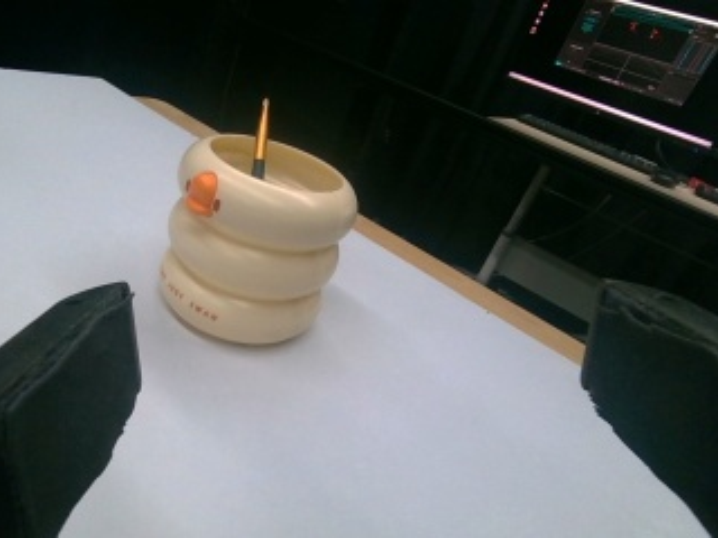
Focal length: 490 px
### Report the depth value at the surface at x=624, y=456.
13.1 inches

### Out of the surface at x=88, y=28 and the surface at x=573, y=70, which is closer in?
The surface at x=88, y=28

### Estimate the true distance between the surface at x=624, y=456 and the surface at x=88, y=28.
57.2 inches

### Identify the one closer to the camera: the surface at x=588, y=261 or the surface at x=14, y=283.
The surface at x=14, y=283

### More than 7 inches between the camera and the surface at x=654, y=512?
Yep

### Estimate the real-world distance between the surface at x=573, y=70 and the surface at x=326, y=254.
59.3 inches

### How far is the surface at x=326, y=254 from me, looking through this camera?
10.8 inches

